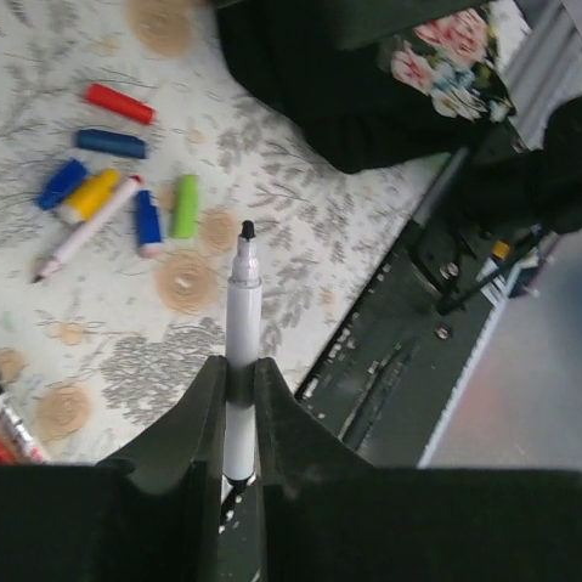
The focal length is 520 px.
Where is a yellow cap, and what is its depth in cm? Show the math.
Pixel: (90, 195)
Opposite edges: (66, 221), (116, 170)
Span in pixels = √((116 − 66)² + (221 − 170)²) = 71 px
Real span ≈ 4.2 cm
Depth = focal length × real span ÷ span in pixels = 520 × 4.2 ÷ 71 = 30.8 cm
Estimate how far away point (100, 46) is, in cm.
32.0
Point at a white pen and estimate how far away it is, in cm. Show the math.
Pixel: (126, 188)
Opposite edges: (34, 282), (139, 178)
Span in pixels = √((139 − 34)² + (282 − 178)²) = 148 px
Real span ≈ 8.6 cm
Depth = focal length × real span ÷ span in pixels = 520 × 8.6 ÷ 148 = 30.2 cm
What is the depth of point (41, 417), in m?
0.28
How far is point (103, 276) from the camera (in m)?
0.31
